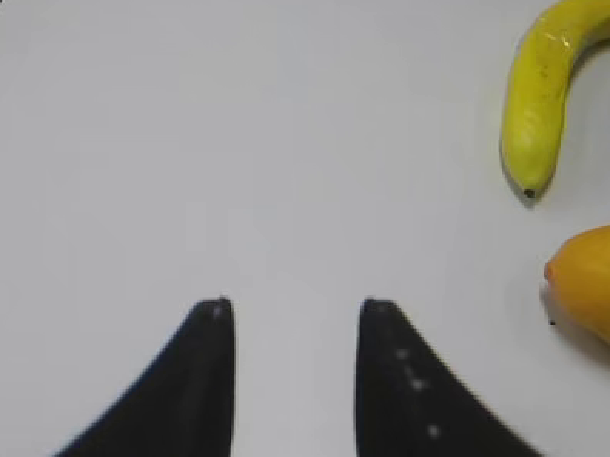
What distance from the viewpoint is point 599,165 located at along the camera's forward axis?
1.315 ft

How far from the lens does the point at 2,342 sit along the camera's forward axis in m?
0.358

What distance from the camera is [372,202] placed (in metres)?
0.389

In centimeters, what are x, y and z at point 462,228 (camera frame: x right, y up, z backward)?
(7.8, 0.0, -38.0)

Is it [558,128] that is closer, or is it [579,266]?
[579,266]

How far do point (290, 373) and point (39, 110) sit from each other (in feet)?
0.715

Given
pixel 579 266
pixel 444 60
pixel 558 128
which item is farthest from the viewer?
pixel 444 60

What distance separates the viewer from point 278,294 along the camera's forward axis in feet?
1.192

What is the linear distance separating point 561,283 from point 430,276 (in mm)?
62

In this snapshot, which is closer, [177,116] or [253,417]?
[253,417]

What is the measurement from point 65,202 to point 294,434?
172 mm

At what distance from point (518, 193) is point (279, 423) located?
0.167 m

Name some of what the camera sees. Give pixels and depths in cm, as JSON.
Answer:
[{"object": "banana", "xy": [555, 77], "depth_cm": 39.7}]

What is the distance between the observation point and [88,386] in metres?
0.345

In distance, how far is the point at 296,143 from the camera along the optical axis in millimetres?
411

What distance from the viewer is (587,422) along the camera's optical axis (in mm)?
329

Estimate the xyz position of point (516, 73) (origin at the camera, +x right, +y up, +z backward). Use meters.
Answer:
(0.113, 0.083, -0.405)

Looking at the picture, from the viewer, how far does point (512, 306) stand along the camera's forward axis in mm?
358
